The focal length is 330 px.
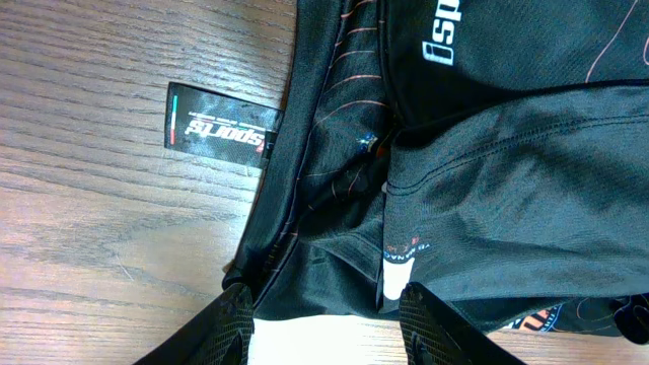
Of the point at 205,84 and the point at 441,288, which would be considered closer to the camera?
the point at 205,84

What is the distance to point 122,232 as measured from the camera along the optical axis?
0.169 m

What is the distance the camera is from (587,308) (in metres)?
0.232

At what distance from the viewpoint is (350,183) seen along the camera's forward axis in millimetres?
151

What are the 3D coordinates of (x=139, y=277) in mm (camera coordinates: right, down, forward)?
(-107, 54, 187)

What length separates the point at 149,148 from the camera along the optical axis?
145mm

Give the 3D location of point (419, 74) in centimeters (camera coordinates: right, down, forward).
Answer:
(3.7, -4.3, 13.1)

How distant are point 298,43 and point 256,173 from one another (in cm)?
6.3

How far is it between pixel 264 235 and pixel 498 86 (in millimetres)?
127

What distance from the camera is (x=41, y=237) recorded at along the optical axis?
0.166 m

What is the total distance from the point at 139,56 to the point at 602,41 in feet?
0.586

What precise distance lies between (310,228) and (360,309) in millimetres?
63

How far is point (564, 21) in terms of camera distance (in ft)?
0.403

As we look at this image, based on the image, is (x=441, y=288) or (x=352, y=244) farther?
(x=441, y=288)

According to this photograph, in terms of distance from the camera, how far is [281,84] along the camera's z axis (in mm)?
135

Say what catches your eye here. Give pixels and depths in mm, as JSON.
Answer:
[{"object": "black label", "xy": [219, 126], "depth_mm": 143}]

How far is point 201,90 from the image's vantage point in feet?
0.439

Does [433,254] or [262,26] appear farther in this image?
[433,254]
